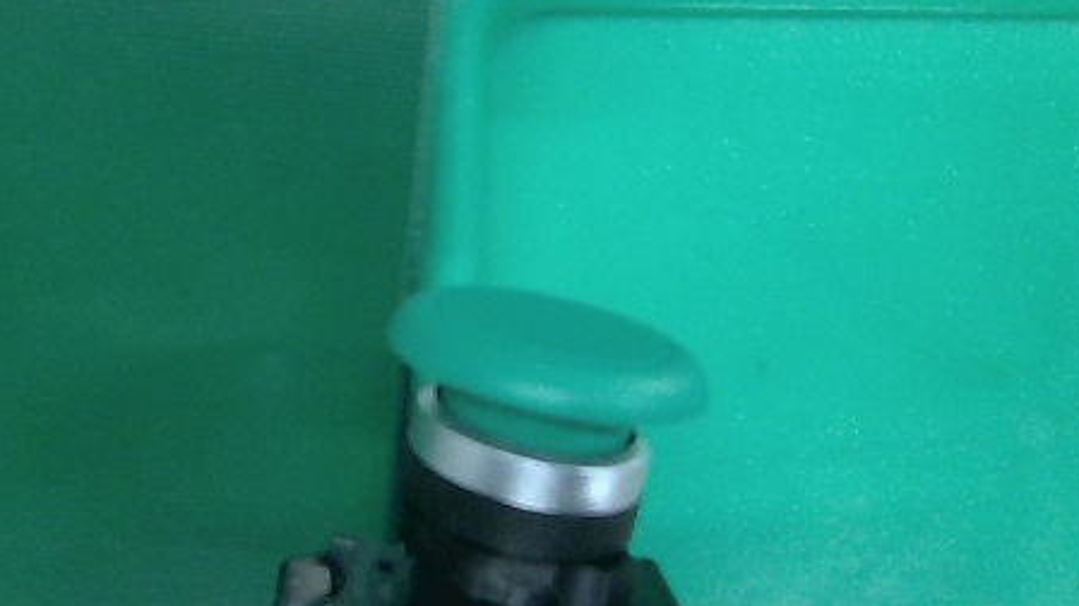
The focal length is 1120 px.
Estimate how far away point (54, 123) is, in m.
0.161
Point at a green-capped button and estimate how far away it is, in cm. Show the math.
Position in the image: (556, 378)
Edges: (392, 342), (697, 409)
Apparent size = √((697 − 392)² + (409 − 342)²) = 312 px
Real size ≈ 4.4 cm
Distance = focal length × real size ÷ apparent size = 1120 × 4.4 ÷ 312 = 15.8 cm
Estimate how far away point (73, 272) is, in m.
0.165
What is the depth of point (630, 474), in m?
0.148
